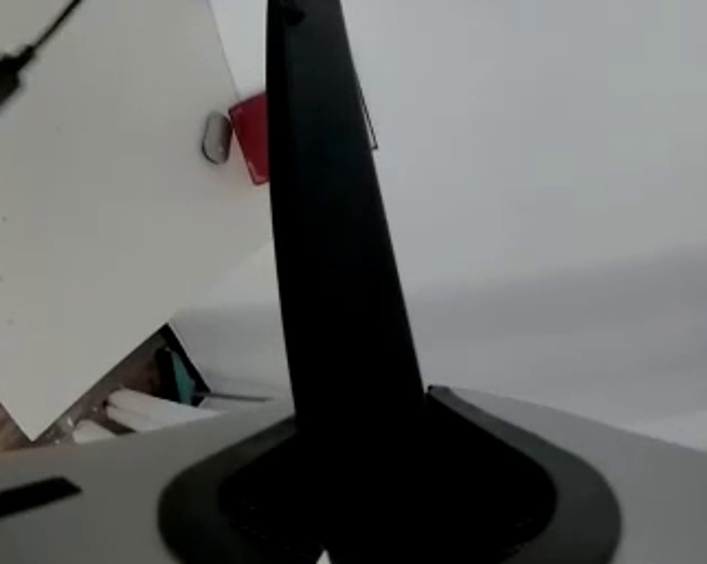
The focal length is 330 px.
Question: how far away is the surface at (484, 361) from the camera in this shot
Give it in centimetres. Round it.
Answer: about 77 cm

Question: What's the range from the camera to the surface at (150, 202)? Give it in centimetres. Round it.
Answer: about 47 cm

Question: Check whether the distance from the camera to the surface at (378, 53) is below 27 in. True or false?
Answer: true

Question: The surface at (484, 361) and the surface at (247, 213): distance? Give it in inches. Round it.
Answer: about 25 in

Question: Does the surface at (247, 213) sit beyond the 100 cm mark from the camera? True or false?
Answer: false

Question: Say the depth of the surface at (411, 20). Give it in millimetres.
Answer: about 453 mm

